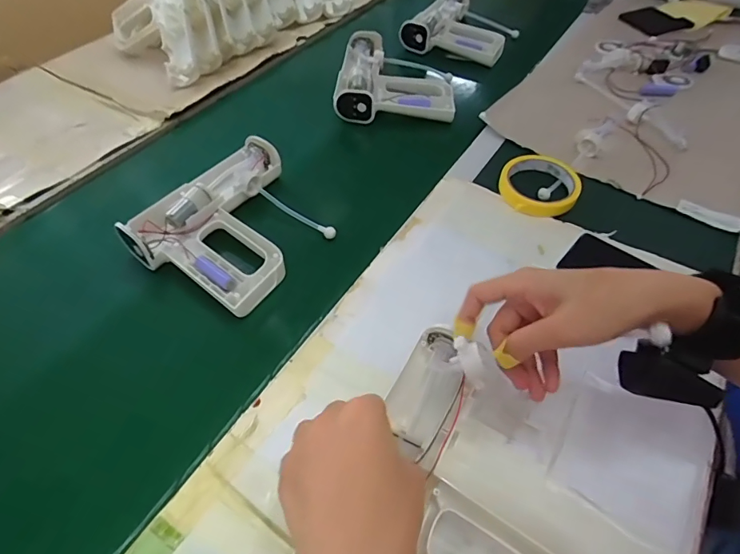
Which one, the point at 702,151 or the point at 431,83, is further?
the point at 431,83

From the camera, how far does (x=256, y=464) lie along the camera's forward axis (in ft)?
1.161

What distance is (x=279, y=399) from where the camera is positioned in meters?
0.389

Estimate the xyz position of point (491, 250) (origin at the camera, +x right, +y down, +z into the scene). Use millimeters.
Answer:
(137, -30, 507)

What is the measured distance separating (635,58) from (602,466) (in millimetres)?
683

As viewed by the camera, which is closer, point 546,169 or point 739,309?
point 739,309

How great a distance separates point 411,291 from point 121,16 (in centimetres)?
80.3

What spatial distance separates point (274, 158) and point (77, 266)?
15.01 inches

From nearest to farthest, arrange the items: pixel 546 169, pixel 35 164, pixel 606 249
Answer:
1. pixel 606 249
2. pixel 546 169
3. pixel 35 164

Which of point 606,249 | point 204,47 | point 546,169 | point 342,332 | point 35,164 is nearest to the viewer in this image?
point 342,332

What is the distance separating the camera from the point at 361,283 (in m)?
0.472

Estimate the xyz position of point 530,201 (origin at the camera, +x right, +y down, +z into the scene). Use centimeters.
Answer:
(18.7, -8.8, 52.7)

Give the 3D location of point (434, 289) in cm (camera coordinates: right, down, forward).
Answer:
(6.7, 1.3, 47.4)

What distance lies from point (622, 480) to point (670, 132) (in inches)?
19.40

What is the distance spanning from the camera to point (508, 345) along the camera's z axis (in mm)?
320

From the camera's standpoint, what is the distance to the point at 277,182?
0.612m

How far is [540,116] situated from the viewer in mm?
656

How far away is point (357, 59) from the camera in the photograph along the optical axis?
2.568 ft

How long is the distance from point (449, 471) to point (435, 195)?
331mm

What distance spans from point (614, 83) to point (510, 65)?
245 millimetres

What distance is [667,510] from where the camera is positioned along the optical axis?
1.130ft

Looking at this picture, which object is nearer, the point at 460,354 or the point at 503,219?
the point at 460,354

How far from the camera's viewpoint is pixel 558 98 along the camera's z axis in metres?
0.695
